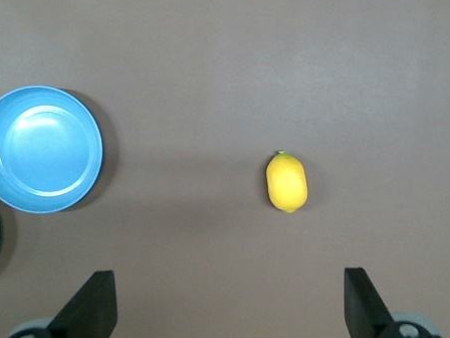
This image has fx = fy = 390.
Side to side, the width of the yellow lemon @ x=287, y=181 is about 6.1 cm.
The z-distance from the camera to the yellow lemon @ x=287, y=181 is 56.3 cm.
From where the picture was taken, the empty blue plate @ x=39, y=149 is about 60.9 cm away.
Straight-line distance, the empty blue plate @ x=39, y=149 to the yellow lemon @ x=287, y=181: 39.3 cm.
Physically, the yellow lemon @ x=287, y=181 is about 9.2 cm in length.
